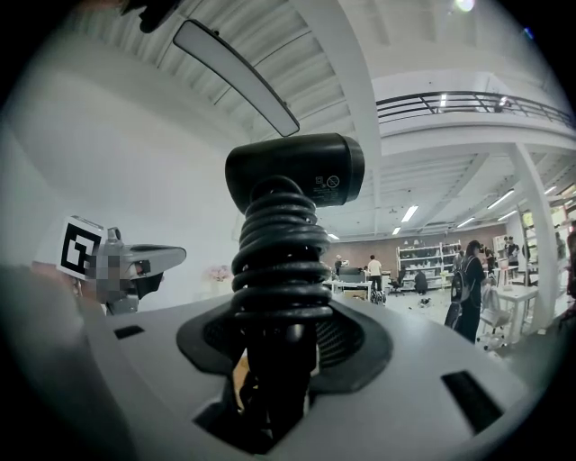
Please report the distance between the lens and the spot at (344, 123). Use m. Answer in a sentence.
The range from the camera to the spot at (344, 123) is 1.269 meters.
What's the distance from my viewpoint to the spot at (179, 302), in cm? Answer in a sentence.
Seen from the camera, the spot at (179, 302) lies at a depth of 69.3 centimeters.
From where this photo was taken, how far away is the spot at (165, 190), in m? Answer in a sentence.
The camera is separated from the spot at (165, 190) by 0.715 meters.
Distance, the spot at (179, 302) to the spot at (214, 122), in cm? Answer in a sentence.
Measured in 3D, the distance from the spot at (179, 302) to the spot at (214, 122) is 155.7 centimeters.
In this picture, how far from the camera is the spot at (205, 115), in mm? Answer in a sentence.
The distance from the camera to the spot at (205, 115) is 955 millimeters.
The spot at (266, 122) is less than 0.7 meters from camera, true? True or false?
false
